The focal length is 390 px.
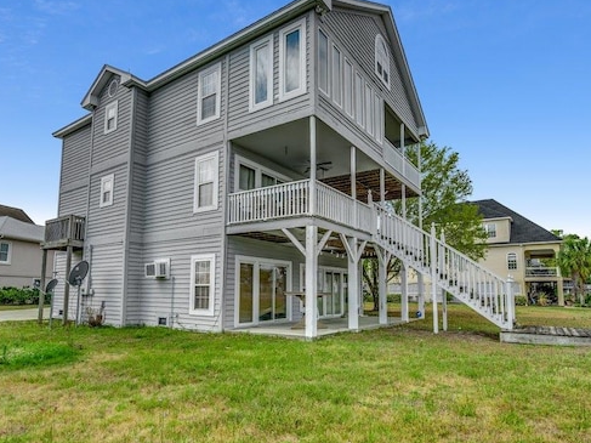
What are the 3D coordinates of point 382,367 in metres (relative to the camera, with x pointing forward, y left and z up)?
(6.48, -1.44, -2.42)

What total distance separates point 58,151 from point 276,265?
12.2m

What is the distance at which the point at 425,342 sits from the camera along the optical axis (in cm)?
911

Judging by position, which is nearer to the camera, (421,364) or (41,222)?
(421,364)

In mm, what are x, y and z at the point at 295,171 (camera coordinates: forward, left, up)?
(14916, 17, 1916)

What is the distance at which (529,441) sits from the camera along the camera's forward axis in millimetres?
3562

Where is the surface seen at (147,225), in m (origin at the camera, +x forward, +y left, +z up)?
(13.27, 5.14, -0.12)

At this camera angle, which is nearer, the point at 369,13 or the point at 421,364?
the point at 421,364

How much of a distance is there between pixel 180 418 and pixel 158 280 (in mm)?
9023

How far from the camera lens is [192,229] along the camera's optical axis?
11.9 metres

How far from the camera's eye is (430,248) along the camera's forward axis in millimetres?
12188

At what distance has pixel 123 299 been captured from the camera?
12343mm

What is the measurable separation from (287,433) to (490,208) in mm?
35944

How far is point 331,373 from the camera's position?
603 centimetres

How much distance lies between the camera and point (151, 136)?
45.2 feet

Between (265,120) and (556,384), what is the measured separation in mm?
8572

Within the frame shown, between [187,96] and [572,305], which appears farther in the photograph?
[572,305]

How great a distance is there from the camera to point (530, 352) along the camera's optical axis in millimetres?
7839

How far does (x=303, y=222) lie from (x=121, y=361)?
505 centimetres

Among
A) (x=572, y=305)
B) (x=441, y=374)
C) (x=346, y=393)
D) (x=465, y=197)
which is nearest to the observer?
(x=346, y=393)

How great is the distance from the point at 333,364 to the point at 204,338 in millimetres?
4260

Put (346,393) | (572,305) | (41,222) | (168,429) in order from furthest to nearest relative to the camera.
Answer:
(41,222), (572,305), (346,393), (168,429)

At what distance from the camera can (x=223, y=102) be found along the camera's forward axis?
11863 millimetres
